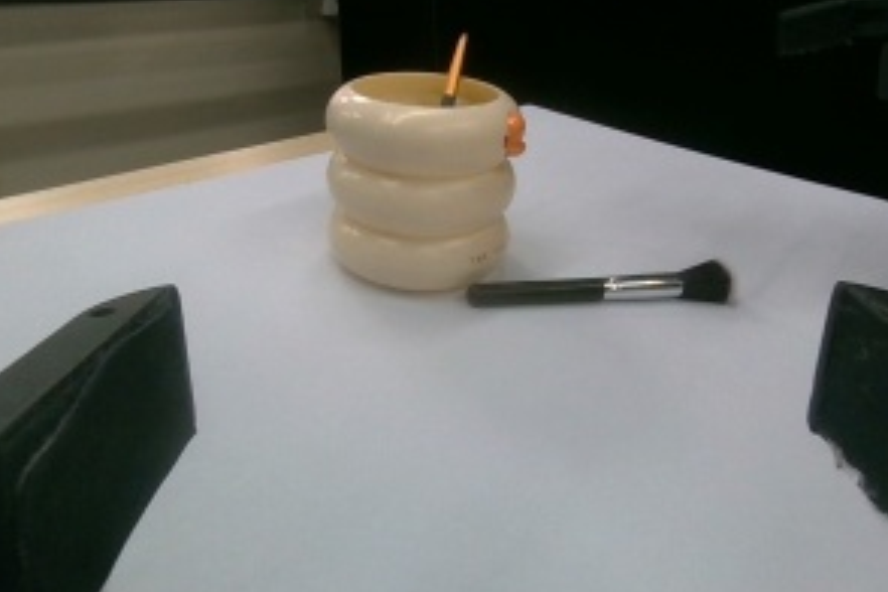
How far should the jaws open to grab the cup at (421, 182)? Somewhere near 9.6 centimeters.
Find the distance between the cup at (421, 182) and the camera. 32.2 centimeters or so.
